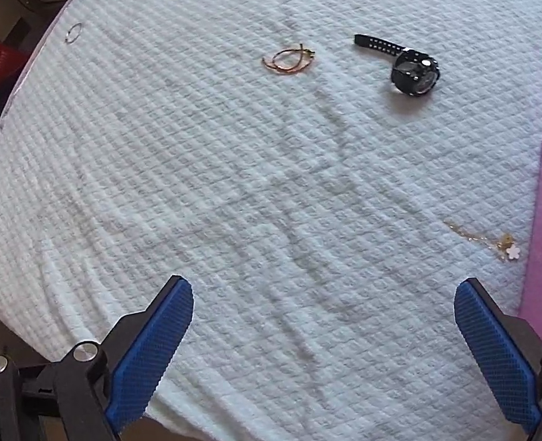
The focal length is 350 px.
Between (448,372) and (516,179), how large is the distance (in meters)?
0.259

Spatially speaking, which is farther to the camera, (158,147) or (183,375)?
(158,147)

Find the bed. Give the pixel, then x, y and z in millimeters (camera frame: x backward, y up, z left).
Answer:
(221,202), at (-441, 22, 62)

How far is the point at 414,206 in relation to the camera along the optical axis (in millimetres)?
390

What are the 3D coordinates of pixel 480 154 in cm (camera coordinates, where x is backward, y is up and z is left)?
(-38.8, 8.1, -26.6)

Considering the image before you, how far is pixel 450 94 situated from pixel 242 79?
29.6 centimetres

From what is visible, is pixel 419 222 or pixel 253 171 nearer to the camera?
pixel 419 222

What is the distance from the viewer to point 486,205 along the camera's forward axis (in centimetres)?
37.4

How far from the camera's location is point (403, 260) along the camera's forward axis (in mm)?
382

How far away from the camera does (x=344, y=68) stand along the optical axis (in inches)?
17.71

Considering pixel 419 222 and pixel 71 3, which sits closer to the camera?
pixel 419 222

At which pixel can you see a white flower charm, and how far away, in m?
(513, 253), 0.355 m

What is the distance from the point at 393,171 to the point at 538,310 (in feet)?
0.785

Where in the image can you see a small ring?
(75,33)

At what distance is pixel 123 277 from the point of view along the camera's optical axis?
0.448 m

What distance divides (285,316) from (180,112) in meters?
0.316

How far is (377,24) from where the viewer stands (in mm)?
457

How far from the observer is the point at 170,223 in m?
0.448

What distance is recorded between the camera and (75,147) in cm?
51.7

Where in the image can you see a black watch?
[408, 67]

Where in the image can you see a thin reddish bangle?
(288, 62)

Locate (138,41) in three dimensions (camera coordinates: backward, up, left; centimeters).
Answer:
(-53.9, 30.7, 24.7)
